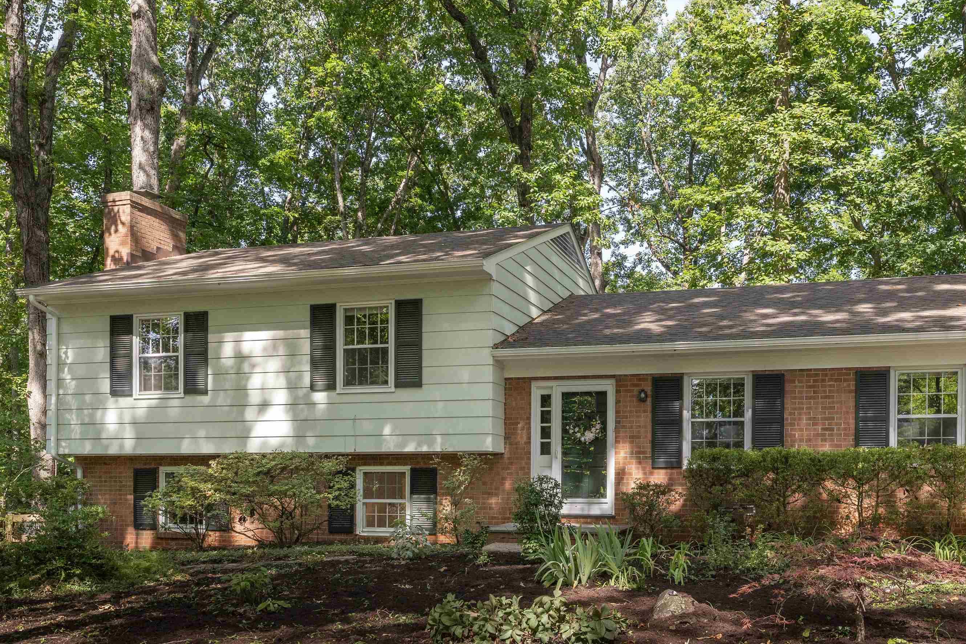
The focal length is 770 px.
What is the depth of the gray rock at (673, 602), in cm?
600.8
